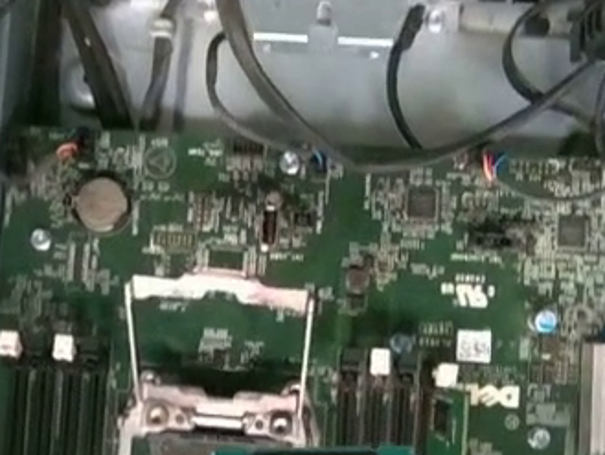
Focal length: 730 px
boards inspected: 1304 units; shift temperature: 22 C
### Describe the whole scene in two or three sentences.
A green computer motherboard sits inside a grey metal case, seen from above. A silver metal frame surrounds the processor area near the bottom, with dark memory slots on both sides. Black cables run across the top, and a round silver battery sits at the upper left of the board.

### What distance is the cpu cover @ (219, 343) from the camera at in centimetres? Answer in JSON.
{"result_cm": 27.6}

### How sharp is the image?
Somewhat blurry and soft

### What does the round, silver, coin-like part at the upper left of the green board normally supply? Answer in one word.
Power

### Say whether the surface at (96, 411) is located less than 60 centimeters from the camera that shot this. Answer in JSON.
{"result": true}

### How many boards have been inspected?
1304 units

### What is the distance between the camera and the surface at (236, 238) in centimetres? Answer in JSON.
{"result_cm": 28.1}

